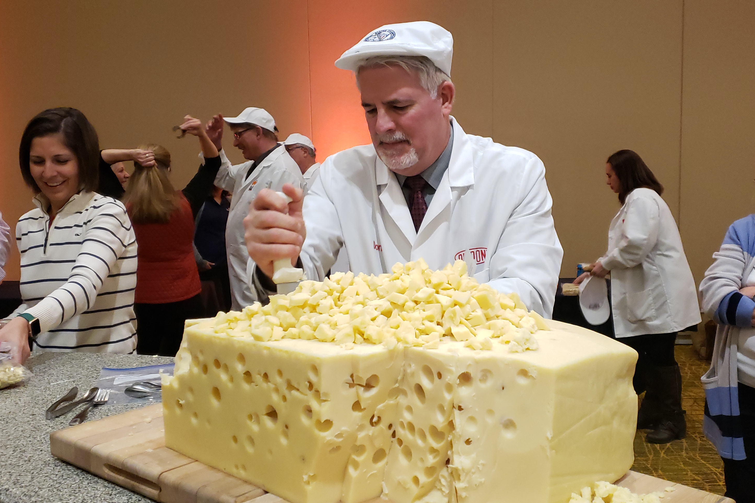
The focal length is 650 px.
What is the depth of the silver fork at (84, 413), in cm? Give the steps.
Endpoints: (108, 389), (75, 425)
True size ≈ 14.6 cm
Apparent size = √((108 − 75)² + (425 − 389)²) = 49 px
Depth = focal length × true size / apparent size = 650 × 14.6 / 49 = 193.7 cm
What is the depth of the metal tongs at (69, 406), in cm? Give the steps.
Endpoints: (45, 414), (99, 388)
True size ≈ 17.3 cm
Apparent size = √((99 − 45)² + (414 − 388)²) = 60 px
Depth = focal length × true size / apparent size = 650 × 17.3 / 60 = 187.4 cm
